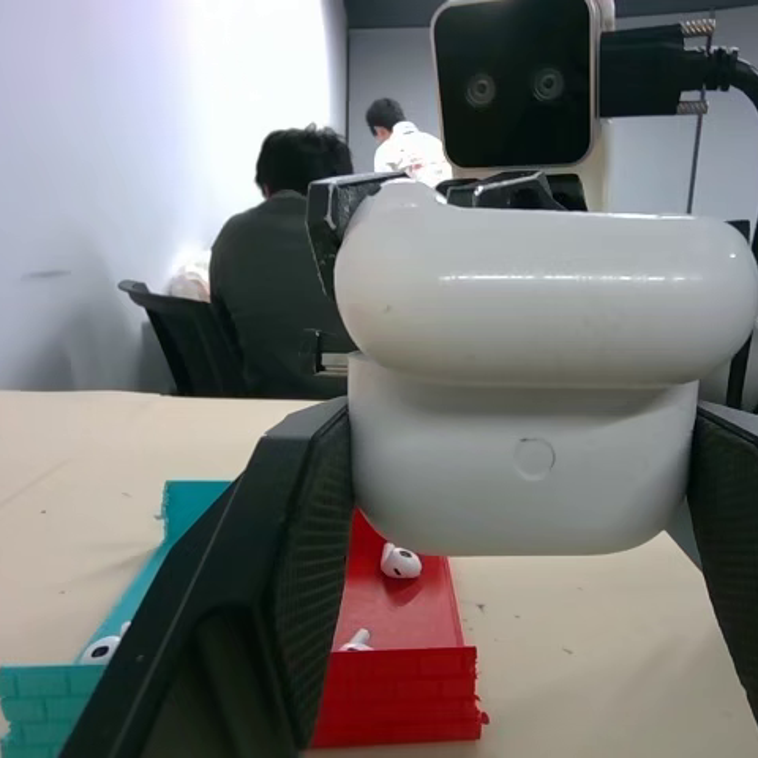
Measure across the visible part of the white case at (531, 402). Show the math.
Physical span: about 4.9 cm
Endpoints: (512, 555), (556, 212)
Apparent span = sqrt((556 - 512)^2 + (555 - 212)^2) = 346 px
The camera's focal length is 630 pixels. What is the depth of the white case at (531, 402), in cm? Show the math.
Distance from the camera = focal length * physical span / apparent span = 630 * 4.9 / 346 = 8.9 cm
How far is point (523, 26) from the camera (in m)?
0.163
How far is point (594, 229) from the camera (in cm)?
8.1
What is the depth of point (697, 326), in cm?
7.6
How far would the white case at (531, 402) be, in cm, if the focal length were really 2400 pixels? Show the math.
Distance from the camera = focal length * physical span / apparent span = 2400 * 4.9 / 346 = 34.0 cm
